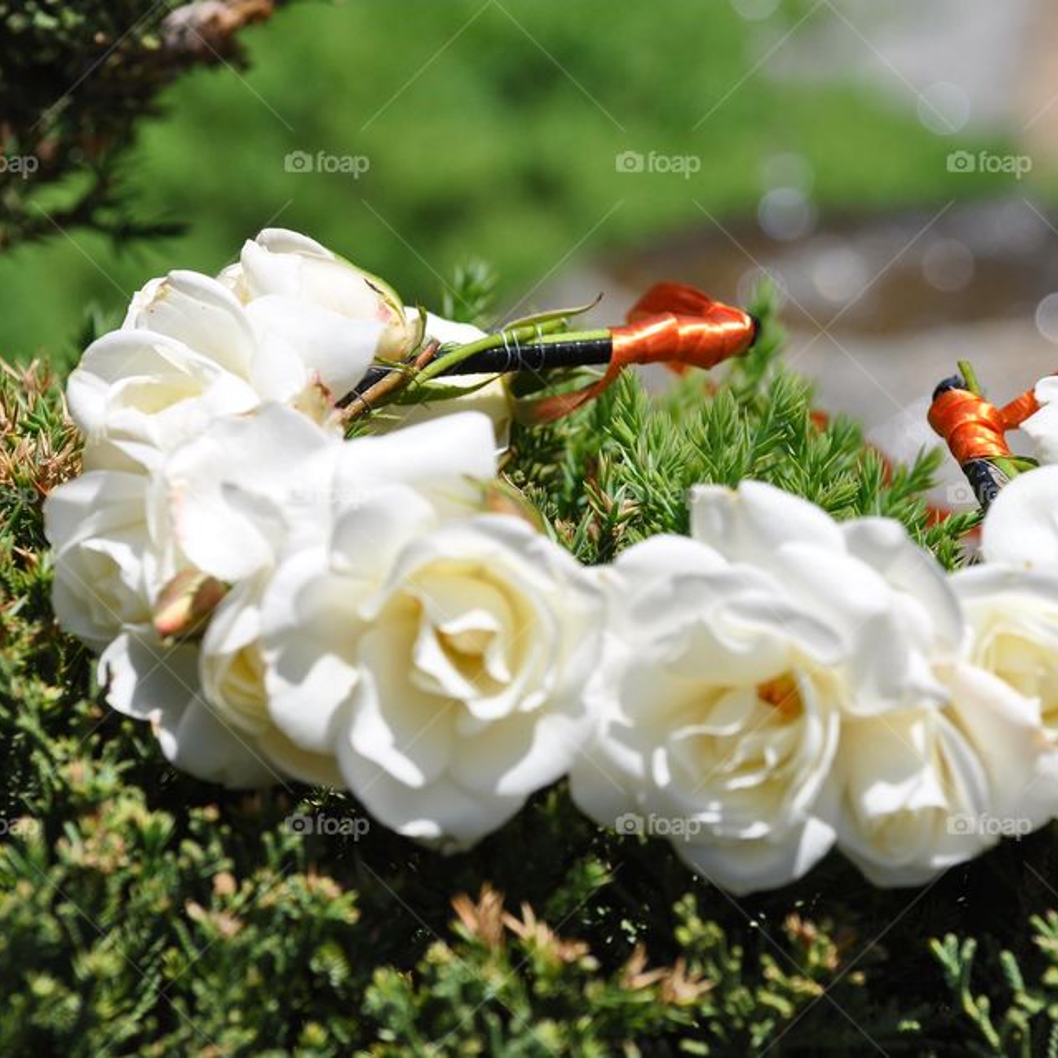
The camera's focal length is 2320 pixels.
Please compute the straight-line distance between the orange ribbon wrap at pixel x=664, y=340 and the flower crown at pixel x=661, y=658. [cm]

10.3 cm

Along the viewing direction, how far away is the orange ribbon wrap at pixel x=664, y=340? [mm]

415 mm

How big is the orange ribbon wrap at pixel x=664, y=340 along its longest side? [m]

0.041 m

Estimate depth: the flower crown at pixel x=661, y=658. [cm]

32.6 cm

